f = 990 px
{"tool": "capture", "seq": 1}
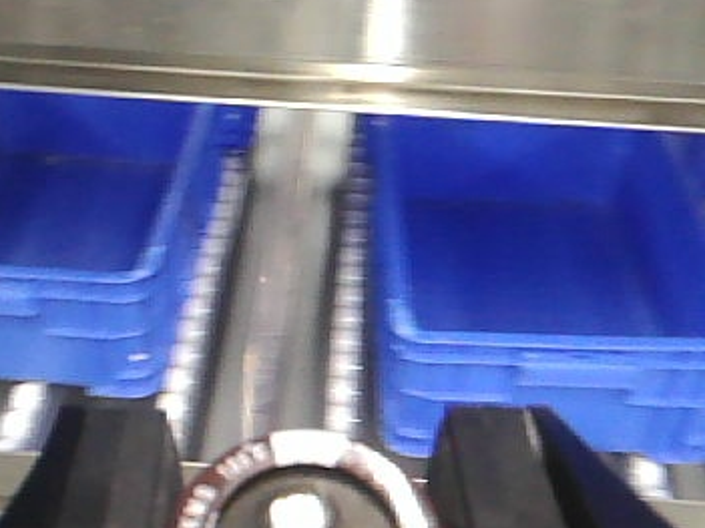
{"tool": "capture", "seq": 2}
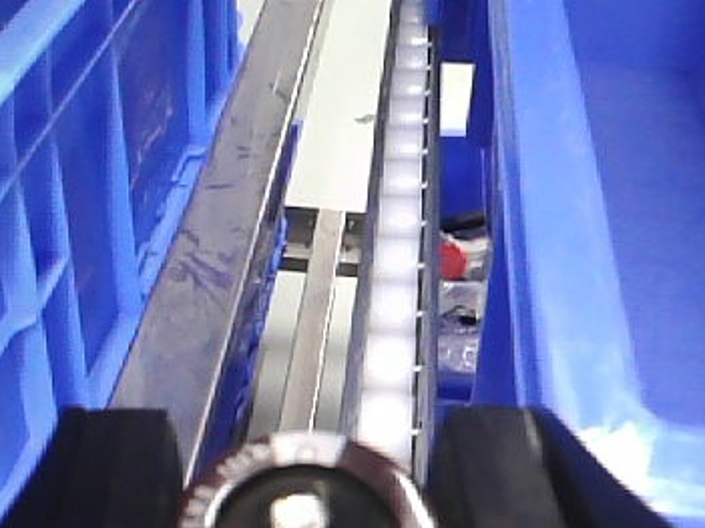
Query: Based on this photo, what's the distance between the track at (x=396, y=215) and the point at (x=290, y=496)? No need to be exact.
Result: 426 millimeters
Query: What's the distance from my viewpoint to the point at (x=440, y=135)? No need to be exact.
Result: 596 millimeters
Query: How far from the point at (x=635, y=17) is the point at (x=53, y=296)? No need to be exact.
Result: 417 millimeters
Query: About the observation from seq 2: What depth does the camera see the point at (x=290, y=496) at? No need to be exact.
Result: 99 millimeters
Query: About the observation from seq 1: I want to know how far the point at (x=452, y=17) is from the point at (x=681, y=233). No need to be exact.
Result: 594 millimeters
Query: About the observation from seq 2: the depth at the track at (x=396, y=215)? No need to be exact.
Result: 522 millimeters
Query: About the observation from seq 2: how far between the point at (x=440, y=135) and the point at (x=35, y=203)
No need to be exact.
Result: 346 millimeters
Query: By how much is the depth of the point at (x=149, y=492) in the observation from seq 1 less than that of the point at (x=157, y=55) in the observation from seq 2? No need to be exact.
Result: 325 millimeters
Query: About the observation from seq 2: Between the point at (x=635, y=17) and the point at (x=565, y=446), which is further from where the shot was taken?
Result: the point at (x=635, y=17)
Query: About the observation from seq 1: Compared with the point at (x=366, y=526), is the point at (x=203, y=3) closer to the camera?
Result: nope
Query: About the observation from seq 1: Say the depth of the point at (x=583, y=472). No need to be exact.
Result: 101 millimeters
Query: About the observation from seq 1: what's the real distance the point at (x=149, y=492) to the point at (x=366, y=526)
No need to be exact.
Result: 22 millimeters
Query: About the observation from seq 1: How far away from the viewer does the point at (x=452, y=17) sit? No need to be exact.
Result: 583 millimeters
